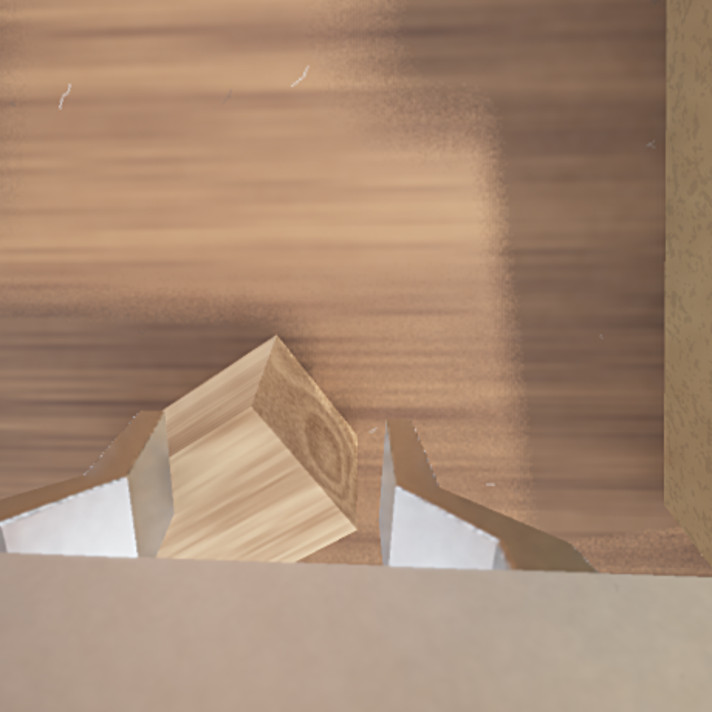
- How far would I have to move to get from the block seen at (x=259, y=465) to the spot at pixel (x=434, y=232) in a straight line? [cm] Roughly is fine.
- Approximately 6 cm.
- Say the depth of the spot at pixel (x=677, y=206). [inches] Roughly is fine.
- Approximately 4 in.
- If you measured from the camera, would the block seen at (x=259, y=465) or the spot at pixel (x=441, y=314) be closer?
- The block seen at (x=259, y=465).
